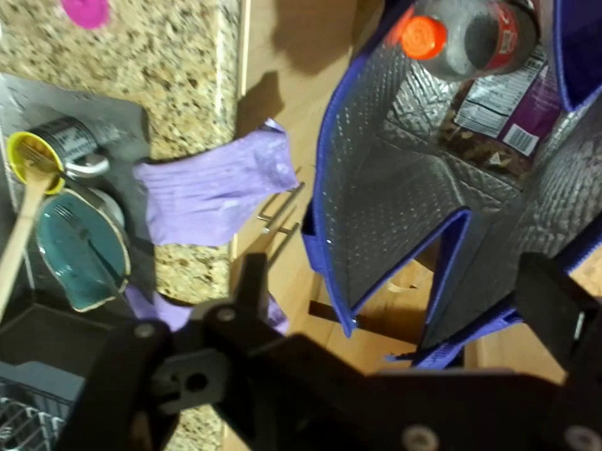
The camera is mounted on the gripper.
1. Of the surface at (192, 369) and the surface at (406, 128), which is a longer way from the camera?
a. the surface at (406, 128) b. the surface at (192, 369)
a. the surface at (406, 128)
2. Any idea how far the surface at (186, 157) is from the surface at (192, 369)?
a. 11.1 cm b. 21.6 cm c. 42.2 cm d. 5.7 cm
c. 42.2 cm
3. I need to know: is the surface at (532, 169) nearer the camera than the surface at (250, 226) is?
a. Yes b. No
a. Yes
